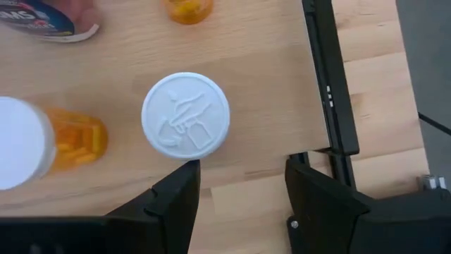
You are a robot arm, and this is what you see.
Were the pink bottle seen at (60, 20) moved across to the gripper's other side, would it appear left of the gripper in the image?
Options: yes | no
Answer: no
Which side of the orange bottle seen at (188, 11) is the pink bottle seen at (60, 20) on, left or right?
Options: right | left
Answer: left
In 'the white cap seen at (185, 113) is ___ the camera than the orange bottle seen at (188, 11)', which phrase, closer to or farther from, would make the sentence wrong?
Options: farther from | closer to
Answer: farther from
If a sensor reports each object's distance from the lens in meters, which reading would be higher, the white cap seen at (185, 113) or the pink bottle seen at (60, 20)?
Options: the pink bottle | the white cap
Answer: the pink bottle
